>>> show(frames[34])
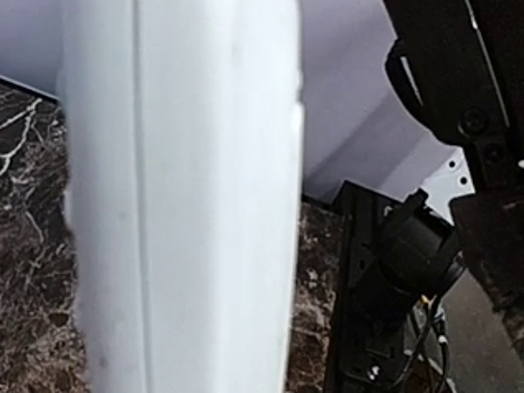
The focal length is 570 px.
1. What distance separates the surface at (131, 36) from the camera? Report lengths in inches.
~1.6 inches
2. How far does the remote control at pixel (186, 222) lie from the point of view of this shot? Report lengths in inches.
~1.8 inches
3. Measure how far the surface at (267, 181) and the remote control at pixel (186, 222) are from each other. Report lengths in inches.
~0.3 inches
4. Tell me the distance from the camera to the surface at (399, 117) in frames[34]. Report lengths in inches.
~27.4 inches
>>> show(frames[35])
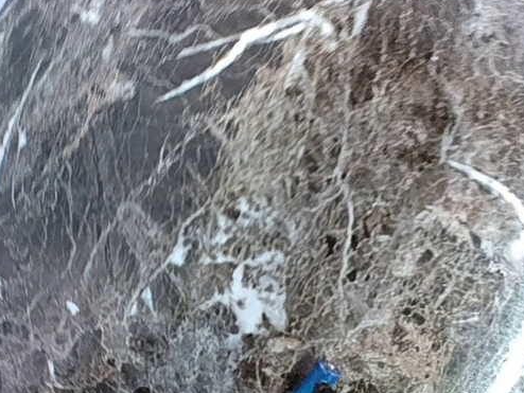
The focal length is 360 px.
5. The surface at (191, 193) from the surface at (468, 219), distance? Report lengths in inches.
~4.3 inches
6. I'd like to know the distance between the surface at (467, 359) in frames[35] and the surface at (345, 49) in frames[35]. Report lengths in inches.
~5.3 inches
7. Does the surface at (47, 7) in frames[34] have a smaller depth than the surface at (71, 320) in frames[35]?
no
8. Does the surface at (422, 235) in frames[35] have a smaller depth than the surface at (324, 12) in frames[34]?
yes
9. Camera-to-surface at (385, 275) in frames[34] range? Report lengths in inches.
~20.9 inches
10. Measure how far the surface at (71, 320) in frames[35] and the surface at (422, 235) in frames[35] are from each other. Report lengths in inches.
~6.1 inches
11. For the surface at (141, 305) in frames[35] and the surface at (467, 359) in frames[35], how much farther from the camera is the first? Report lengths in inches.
~0.9 inches
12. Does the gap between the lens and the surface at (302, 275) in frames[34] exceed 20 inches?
yes
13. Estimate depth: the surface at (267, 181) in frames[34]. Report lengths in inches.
~2.0 inches
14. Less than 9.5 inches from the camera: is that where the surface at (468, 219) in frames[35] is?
yes
